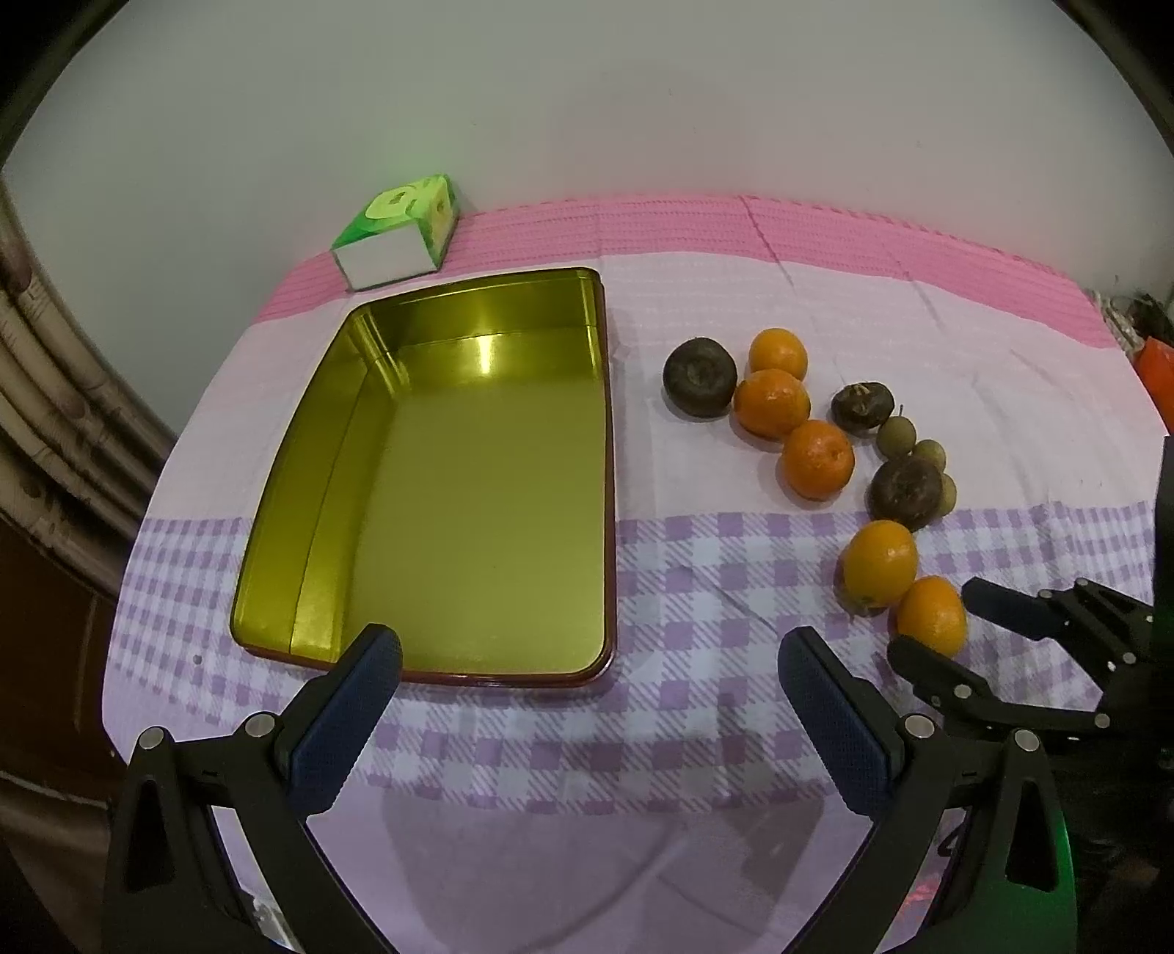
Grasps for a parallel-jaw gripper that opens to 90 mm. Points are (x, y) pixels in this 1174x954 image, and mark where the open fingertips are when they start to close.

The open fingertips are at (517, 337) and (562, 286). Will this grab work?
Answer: Yes

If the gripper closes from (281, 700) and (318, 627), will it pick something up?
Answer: Yes

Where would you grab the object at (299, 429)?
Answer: [[586, 429], [632, 425]]

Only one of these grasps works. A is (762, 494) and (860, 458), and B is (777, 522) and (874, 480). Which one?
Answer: A

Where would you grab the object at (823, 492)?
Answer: [[759, 481], [859, 463]]

